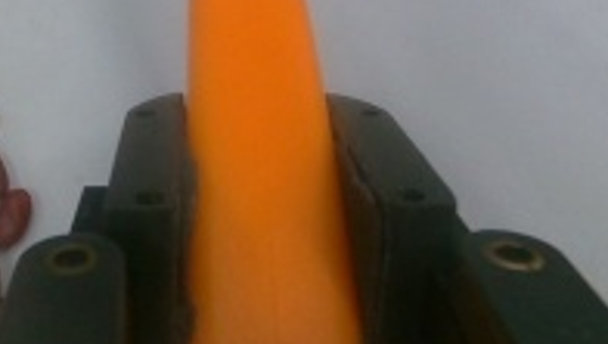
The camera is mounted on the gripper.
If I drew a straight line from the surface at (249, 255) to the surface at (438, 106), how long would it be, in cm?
12.7 cm
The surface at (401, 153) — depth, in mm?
89 mm
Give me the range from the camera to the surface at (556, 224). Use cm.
18.9 cm
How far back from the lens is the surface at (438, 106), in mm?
199 mm
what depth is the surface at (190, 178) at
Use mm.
88 mm
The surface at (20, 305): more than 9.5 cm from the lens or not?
no
